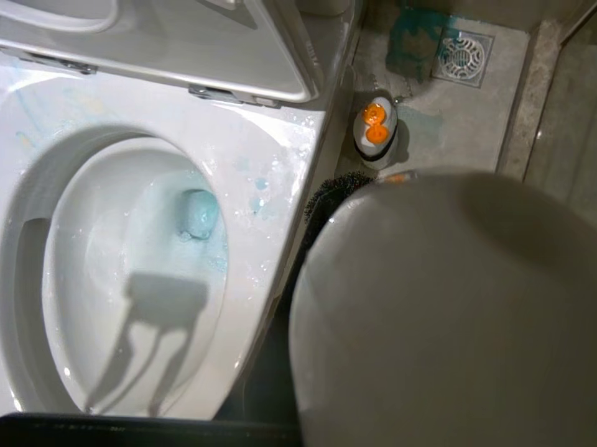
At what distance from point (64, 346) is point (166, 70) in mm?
410

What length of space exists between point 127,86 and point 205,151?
11.7 cm

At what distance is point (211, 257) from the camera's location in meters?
0.628

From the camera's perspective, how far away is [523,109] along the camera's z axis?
0.699 metres

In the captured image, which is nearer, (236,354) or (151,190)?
(236,354)

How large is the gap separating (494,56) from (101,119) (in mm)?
703

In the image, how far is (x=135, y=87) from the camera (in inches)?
18.18

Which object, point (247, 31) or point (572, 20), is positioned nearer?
point (247, 31)

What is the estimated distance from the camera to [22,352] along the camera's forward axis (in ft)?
1.755

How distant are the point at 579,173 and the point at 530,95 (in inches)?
6.73

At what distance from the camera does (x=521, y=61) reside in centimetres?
74.4

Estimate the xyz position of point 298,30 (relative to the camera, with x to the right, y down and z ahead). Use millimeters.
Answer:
(1, -149, 311)

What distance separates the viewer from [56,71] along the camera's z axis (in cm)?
48.3

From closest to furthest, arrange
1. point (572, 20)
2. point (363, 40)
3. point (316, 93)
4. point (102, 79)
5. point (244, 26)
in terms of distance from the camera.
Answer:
1. point (244, 26)
2. point (316, 93)
3. point (102, 79)
4. point (572, 20)
5. point (363, 40)

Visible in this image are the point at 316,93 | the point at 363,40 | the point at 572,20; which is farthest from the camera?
the point at 363,40

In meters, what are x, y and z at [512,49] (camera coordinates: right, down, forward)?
(0.419, -0.342, 0.750)

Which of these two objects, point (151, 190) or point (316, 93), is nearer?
point (316, 93)

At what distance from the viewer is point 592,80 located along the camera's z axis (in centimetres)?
67.3

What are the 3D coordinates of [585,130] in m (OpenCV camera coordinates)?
(0.523, -0.171, 0.686)

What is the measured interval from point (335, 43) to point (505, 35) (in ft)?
1.792

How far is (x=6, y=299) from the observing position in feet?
1.732

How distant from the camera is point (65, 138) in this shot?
0.493 metres

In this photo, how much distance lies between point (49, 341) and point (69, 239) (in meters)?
0.139
